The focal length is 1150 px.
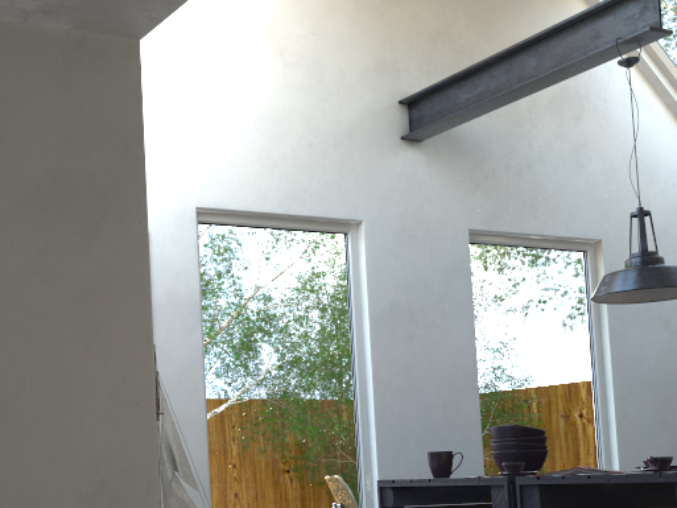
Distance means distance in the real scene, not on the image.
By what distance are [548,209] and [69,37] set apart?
408cm

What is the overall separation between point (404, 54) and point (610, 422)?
7.83ft

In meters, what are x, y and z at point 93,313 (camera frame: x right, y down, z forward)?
(-0.69, 0.16, 3.24)

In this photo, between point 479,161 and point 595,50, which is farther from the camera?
point 479,161

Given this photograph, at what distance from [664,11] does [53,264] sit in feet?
16.7

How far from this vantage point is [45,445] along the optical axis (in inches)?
121

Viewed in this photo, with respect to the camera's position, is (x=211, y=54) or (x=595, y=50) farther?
(x=211, y=54)

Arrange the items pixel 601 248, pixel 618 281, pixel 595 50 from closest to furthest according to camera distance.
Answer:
pixel 618 281
pixel 595 50
pixel 601 248

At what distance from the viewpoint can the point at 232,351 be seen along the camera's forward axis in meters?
5.68

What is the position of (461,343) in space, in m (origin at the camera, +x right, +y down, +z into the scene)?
(0.64, 0.49, 6.40)

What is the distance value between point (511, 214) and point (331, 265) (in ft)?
3.93

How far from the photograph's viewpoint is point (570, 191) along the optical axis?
23.2ft

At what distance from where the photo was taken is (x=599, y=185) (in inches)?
284

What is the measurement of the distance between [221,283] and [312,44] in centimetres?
137

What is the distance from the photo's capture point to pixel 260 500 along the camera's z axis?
5611mm

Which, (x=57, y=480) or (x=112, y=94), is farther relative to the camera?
(x=112, y=94)

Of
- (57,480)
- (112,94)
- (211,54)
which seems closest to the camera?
(57,480)

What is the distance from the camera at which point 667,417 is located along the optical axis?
7197mm

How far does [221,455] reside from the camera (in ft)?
18.1

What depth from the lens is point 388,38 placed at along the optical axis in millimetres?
6500

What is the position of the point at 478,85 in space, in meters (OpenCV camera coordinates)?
(0.67, -0.81, 6.06)

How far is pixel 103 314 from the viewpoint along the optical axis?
326 cm

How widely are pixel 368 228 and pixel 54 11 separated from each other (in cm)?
315
